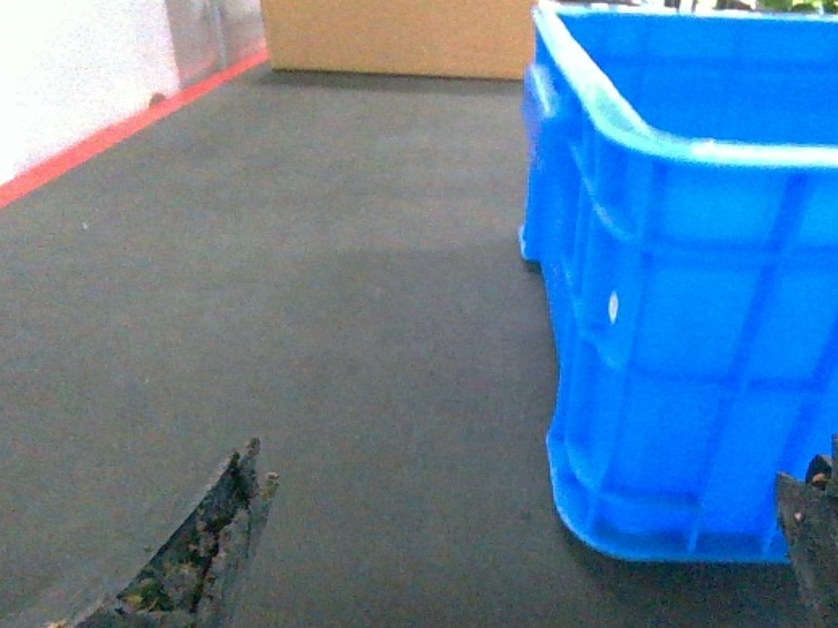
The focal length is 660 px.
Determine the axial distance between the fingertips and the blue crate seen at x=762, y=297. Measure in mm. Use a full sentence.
Looking down the gripper's axis, the fingertips are behind the blue crate seen at x=762, y=297 by 99 millimeters.

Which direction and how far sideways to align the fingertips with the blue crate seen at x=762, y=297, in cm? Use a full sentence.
The lateral offset of the blue crate seen at x=762, y=297 from the gripper fingertips is 7.8 centimeters right.

